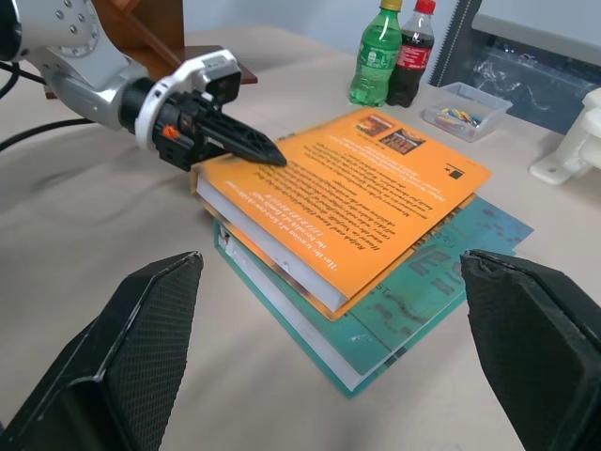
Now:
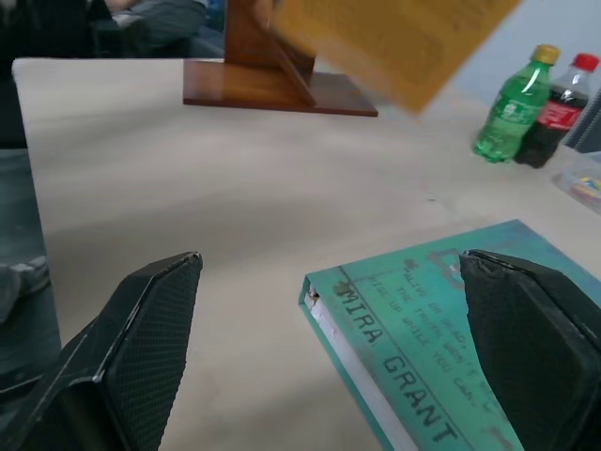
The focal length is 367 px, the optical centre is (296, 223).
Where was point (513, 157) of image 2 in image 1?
[385, 100]
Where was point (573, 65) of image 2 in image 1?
[416, 10]
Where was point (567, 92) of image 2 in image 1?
[416, 35]
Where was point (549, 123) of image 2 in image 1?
[408, 65]
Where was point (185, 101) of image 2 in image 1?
[48, 96]
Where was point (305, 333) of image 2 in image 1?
[225, 294]
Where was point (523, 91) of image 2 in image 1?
[380, 38]
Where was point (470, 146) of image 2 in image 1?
[347, 96]
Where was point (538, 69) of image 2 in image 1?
[388, 17]
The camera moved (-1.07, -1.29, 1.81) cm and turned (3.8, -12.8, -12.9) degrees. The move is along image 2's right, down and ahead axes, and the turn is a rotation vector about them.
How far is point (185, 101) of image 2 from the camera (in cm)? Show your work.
Same point in image 1: (48, 96)
Lens distortion: small
Without the rotation = (48, 96) rotated by (-3.8, 12.8, 12.9) degrees = (183, 97)
Parallax in y = 97 - 101 = -4 px, too small to triangulate
Depth ≈ 52.4 cm
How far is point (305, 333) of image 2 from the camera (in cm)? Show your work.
Same point in image 1: (225, 294)
Lens distortion: small
Without the rotation = (225, 294) rotated by (-3.8, 12.8, 12.9) degrees = (290, 309)
Parallax in y = 309 - 333 = -24 px
Pixels from centre = 309 - 223 = 86 px
Depth = (focal length × move down - pixels from centre × move ahead) / parallax = (367 × (-1.29) - 86 × 1.81) / (-24) = (-473.43 - 155.66) / (-24) = -629.09 / (-24) = 26.2 cm
